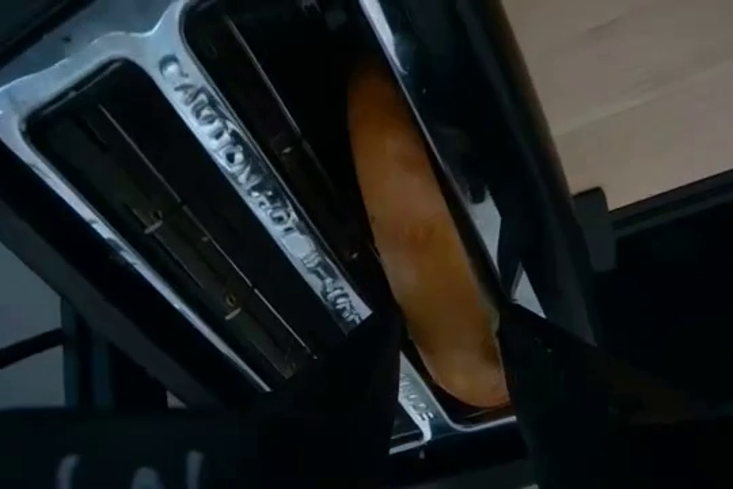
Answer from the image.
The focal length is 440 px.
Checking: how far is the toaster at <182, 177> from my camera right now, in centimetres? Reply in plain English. From the lens, the toaster at <182, 177> is about 10.3 centimeters away.
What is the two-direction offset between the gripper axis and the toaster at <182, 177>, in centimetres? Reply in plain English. To face the toaster at <182, 177> head-on, the hand should translate 6.5 centimeters left and 3.6 centimeters up.
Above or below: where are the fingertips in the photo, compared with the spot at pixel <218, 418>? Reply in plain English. In the photo, the fingertips are above the spot at pixel <218, 418>.
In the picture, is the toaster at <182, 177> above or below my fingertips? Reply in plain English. The toaster at <182, 177> appears above the fingertips in the picture.
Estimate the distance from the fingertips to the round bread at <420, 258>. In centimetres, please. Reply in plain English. The straight-line distance between the gripper tips and the round bread at <420, 258> is 2.1 centimeters.
